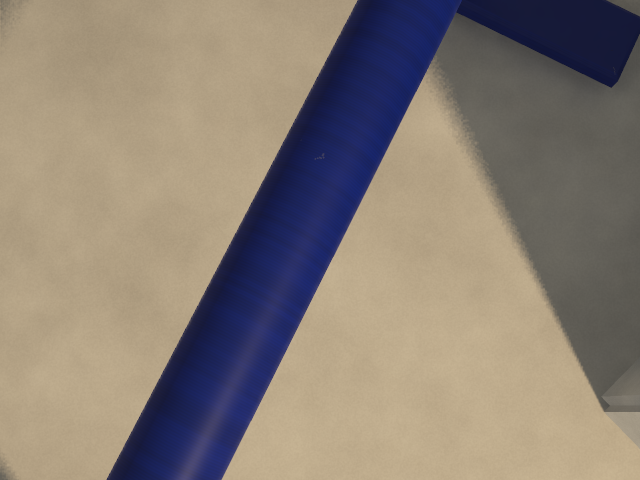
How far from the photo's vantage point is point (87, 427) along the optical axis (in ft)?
1.226

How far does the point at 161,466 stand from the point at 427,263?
213mm

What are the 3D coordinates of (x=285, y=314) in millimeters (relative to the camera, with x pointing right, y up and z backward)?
(-7, -16, -204)

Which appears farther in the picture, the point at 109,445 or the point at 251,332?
the point at 109,445

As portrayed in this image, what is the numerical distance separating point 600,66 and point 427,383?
14.6cm

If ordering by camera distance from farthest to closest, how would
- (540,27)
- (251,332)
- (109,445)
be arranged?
(540,27)
(109,445)
(251,332)

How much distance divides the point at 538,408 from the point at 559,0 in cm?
16.5

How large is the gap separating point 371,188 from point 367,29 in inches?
7.24

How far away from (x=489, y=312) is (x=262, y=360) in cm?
20.3

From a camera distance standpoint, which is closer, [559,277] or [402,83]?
[402,83]

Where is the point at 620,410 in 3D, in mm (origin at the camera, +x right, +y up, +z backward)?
(113, -64, -368)

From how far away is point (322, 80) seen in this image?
215mm

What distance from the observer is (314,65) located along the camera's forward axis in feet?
1.322

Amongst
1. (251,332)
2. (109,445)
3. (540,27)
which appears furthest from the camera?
(540,27)

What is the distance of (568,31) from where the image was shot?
0.398 meters

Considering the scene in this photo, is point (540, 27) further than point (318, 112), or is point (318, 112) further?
point (540, 27)

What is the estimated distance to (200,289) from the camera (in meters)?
0.385

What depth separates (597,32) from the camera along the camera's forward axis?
399mm

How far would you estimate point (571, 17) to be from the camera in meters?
0.399

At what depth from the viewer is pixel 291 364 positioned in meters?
0.382

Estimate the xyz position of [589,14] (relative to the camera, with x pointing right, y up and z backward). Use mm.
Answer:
(110, 92, -400)

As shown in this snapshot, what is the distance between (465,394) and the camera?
38.3cm

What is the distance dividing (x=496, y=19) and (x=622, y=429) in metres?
0.171
